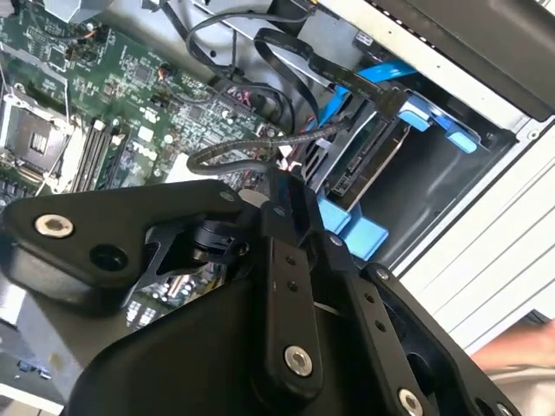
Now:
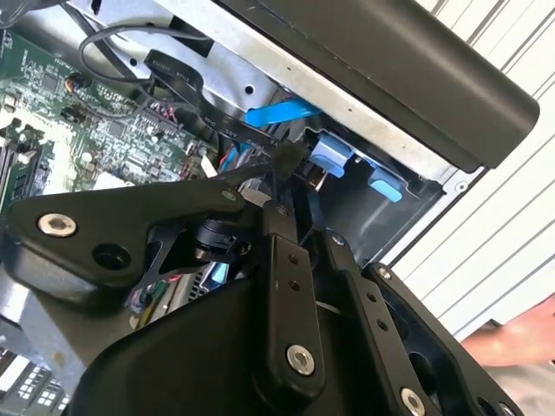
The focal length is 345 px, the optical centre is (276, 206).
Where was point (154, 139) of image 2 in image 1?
[230, 121]
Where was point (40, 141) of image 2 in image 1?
[129, 125]
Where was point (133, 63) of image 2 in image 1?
[213, 55]
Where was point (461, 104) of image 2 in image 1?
[537, 58]
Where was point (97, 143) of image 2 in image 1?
[177, 127]
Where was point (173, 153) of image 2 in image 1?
[243, 135]
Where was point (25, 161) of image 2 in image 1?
[117, 143]
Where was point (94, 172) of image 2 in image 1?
[172, 154]
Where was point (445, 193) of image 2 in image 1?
[517, 141]
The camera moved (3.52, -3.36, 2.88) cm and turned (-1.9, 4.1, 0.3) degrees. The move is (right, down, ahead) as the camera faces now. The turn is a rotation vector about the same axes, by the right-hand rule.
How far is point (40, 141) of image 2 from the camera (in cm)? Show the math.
Same point in image 1: (129, 125)
Lens distortion: small
With the camera's turn undone = (129, 125) rotated by (1.9, -4.1, -0.3) degrees = (97, 111)
Disparity in x = 97 − 40 = 57 px
Pixels from centre = 97 − 276 = -179 px
Depth = (focal length × move right − pixels from centre × move ahead) / disparity = (345 × 3.52 − (-179) × 2.88) / 57 = (1214.4 − (-515.52)) / 57 = 1729.92 / 57 = 30.3 cm
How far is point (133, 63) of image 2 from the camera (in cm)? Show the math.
Same point in image 1: (213, 55)
Lens distortion: small
With the camera's turn undone = (213, 55) rotated by (1.9, -4.1, -0.3) degrees = (185, 39)
Disparity in x = 185 − 133 = 52 px
Pixels from centre = 185 − 276 = -91 px
Depth = (focal length × move right − pixels from centre × move ahead) / disparity = (345 × 3.52 − (-91) × 2.88) / 52 = (1214.4 − (-262.08)) / 52 = 1476.48 / 52 = 28.4 cm
